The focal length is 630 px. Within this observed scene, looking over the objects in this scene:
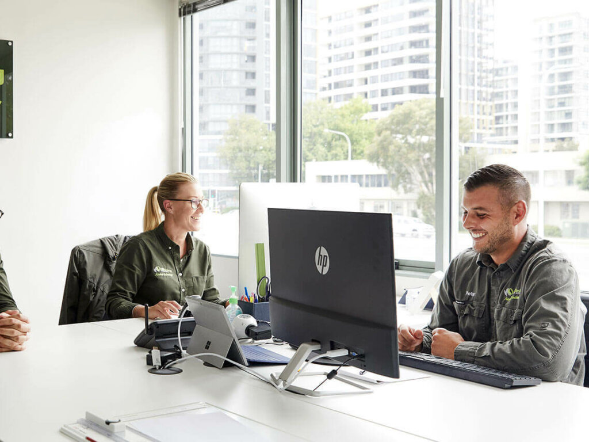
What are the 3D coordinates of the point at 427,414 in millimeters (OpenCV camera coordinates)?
(288, 419, 1362)

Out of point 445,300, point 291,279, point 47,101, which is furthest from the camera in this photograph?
point 47,101

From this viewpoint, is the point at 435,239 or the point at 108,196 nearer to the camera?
the point at 435,239

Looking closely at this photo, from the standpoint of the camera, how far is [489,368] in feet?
5.49

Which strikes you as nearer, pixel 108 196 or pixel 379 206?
pixel 379 206

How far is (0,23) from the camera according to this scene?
393 centimetres

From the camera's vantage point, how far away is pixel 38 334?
215 centimetres

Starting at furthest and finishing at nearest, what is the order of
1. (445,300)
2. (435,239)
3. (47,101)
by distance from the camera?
(47,101) → (435,239) → (445,300)

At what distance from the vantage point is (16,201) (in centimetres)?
400

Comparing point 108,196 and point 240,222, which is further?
point 108,196

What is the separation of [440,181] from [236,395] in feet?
6.21

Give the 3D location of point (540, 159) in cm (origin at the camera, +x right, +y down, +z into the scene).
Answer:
(108, -27, 276)

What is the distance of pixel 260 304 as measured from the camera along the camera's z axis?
2.19 m

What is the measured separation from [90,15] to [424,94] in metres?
2.48

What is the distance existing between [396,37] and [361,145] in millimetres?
602

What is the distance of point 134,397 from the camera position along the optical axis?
4.82ft

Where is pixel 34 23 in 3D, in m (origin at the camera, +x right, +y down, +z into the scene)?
(-1.68, -1.27, 4.06)

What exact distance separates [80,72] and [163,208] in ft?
6.38

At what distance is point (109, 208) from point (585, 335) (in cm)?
330

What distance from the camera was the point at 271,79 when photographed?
415 centimetres

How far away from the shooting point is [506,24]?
288cm

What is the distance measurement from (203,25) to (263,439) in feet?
13.0

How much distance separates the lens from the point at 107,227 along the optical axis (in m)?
4.42
